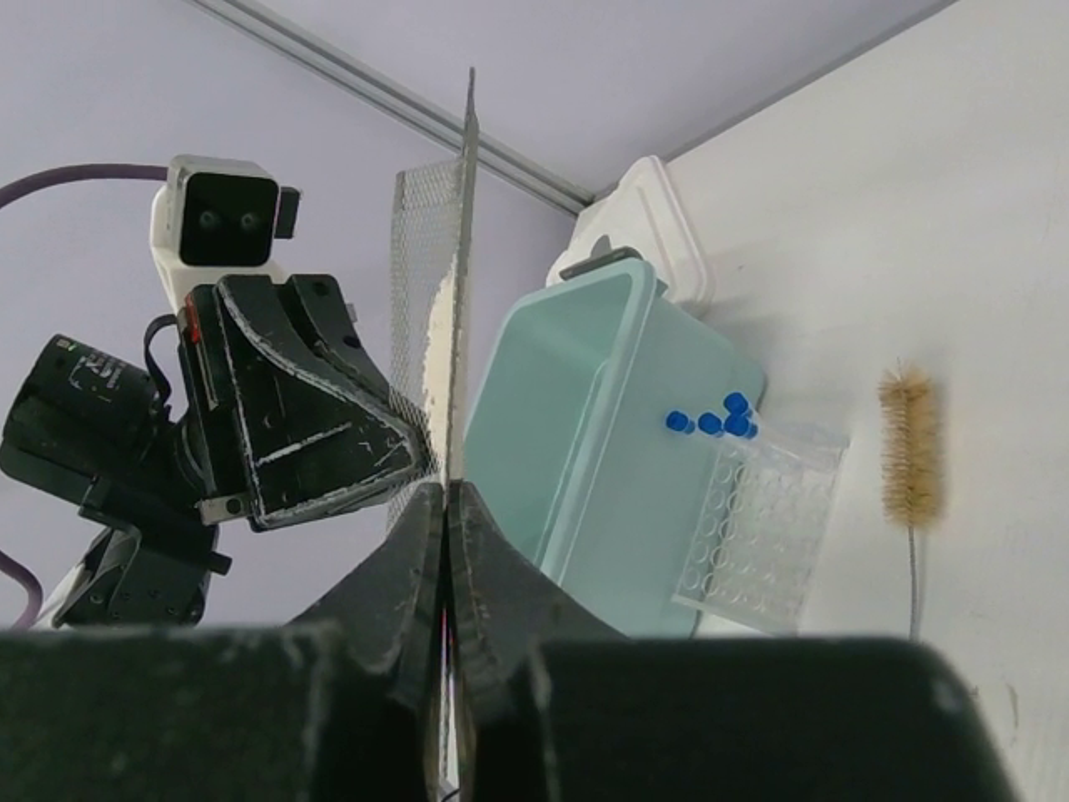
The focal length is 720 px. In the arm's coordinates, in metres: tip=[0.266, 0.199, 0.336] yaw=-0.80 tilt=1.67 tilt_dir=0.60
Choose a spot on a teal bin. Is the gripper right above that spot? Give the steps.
Teal bin: at (588, 477)
Where the gripper would land: right of the picture
Error right in the picture ~ -0.139 m
Error up in the picture ~ 0.213 m
Picture right, in the arm's axes = (cos(yaw), sin(yaw)) = (cos(-0.80), sin(-0.80)) = (0.697, -0.717)
Picture up, in the arm's axes = (-sin(yaw), cos(yaw)) = (0.717, 0.697)
Move = error right * picture right + error up * picture up = -0.139 * (0.697, -0.717) + 0.213 * (0.717, 0.697) = (0.056, 0.248) m
New position = tip + move = (0.266, 0.199) + (0.056, 0.248) = (0.322, 0.447) m
Distance to move = sqrt(0.056**2 + 0.248**2) = 0.254 m
Lined up (within 0.02 m)? 0.254 >= 0.02, so no
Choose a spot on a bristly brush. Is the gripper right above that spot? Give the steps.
Bristly brush: at (904, 391)
Where the gripper would land: right of the picture
Error right in the picture ~ -0.001 m
Error up in the picture ~ 0.233 m
Picture right, in the arm's axes = (cos(yaw), sin(yaw)) = (cos(-0.80), sin(-0.80)) = (0.697, -0.717)
Picture up, in the arm's axes = (-sin(yaw), cos(yaw)) = (0.717, 0.697)
Move = error right * picture right + error up * picture up = -0.001 * (0.697, -0.717) + 0.233 * (0.717, 0.697) = (0.166, 0.163) m
New position = tip + move = (0.266, 0.199) + (0.166, 0.163) = (0.432, 0.362) m
Distance to move = sqrt(0.166**2 + 0.163**2) = 0.233 m
Lined up (within 0.02 m)? 0.233 >= 0.02, so no
